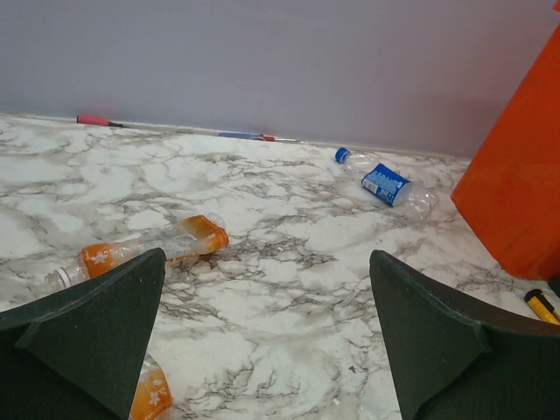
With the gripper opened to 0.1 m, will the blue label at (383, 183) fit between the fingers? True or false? True.
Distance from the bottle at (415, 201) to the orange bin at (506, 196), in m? 0.159 m.
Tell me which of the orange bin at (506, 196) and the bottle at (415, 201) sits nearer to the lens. The orange bin.
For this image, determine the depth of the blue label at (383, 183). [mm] 661 mm.
